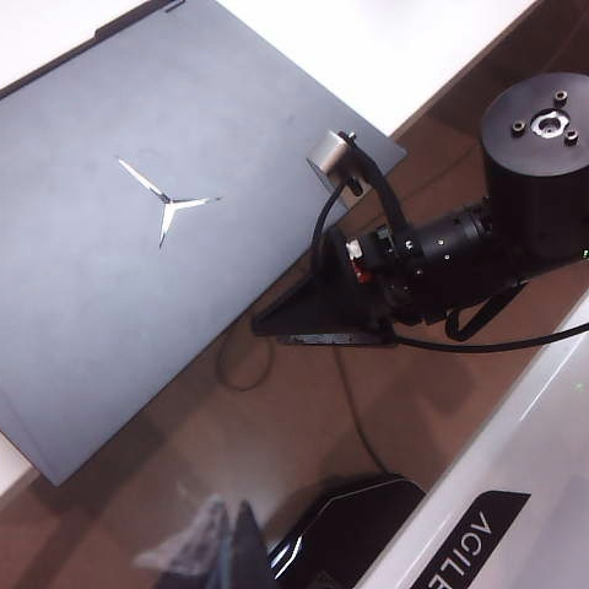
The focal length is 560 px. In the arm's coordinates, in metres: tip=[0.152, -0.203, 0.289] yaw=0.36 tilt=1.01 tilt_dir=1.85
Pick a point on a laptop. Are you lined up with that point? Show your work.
Laptop: pixel (86, 223)
Where the gripper would land, going straight down: (203, 574)
Gap right in the image ≈ -0.103 m
Gap up in the image ≈ 0.218 m
Image right, in the arm's axes = (cos(yaw), sin(yaw)) = (cos(0.36), sin(0.36)) = (0.936, 0.352)
Image up, in the arm's axes = (-sin(yaw), cos(yaw)) = (-0.352, 0.936)
Move = gap right · image right + gap up · image up = -0.103 · (0.936, 0.352) + 0.218 · (-0.352, 0.936) = (-0.173, 0.168) m
Target = tip + move = (0.152, -0.203) + (-0.173, 0.168) = (-0.021, -0.035) m
Length of the move = √((-0.173)² + 0.168²) = 0.241 m
Lined up (within 0.02 m)? 0.241 ≥ 0.02, so no
